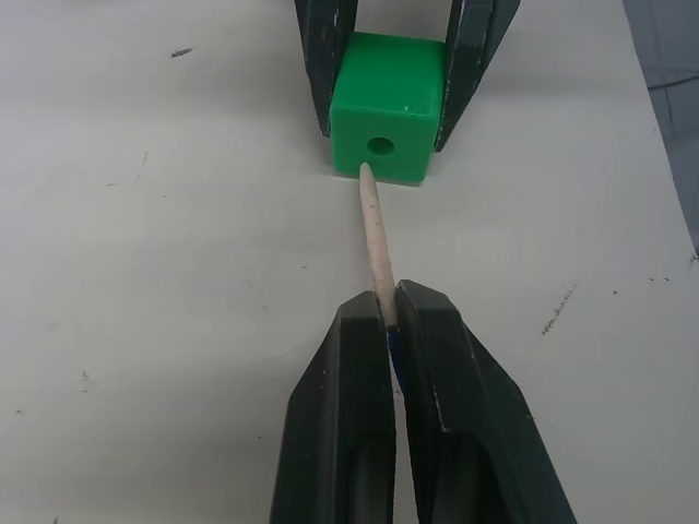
Judge whether the spot at pixel (x=638, y=68) lies more than 3 inches away from the camera. Return a boolean. True
How far apart are the spot at pixel (x=377, y=214) and the spot at pixel (x=300, y=388) in real space, point to point? In inches, please. About 2.5 inches.
What's the distance between the spot at pixel (x=638, y=68) and the spot at pixel (x=411, y=175)? In inches, please. About 3.9 inches.
How far does the spot at pixel (x=406, y=234) sit from the spot at pixel (x=486, y=59)? In inches, please. About 2.0 inches.
